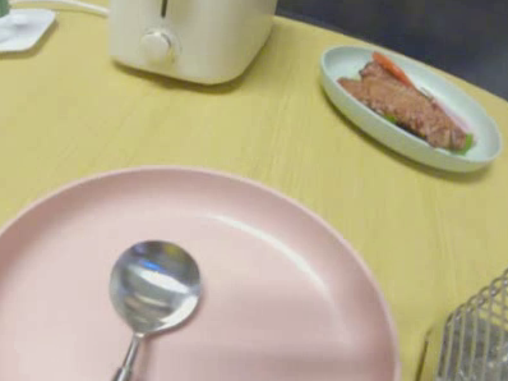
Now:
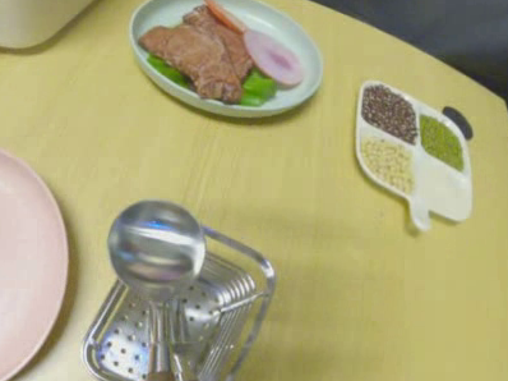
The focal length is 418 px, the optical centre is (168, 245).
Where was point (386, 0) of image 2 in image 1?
[494, 65]
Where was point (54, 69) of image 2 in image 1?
[249, 112]
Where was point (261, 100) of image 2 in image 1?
[463, 154]
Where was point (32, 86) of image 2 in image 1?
[232, 125]
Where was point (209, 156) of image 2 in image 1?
[443, 209]
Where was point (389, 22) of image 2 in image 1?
[498, 87]
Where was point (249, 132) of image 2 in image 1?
[460, 187]
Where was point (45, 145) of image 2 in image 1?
[275, 189]
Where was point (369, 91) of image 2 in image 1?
out of view
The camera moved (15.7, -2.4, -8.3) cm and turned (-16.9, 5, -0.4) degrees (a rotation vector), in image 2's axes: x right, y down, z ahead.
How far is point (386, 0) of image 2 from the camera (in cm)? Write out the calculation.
Same point in image 1: (494, 65)
Lens distortion: too large to triangulate
Depth ≈ 46.0 cm
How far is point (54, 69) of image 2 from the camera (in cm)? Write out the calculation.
Same point in image 1: (249, 112)
Lens distortion: too large to triangulate
Depth ≈ 37.1 cm
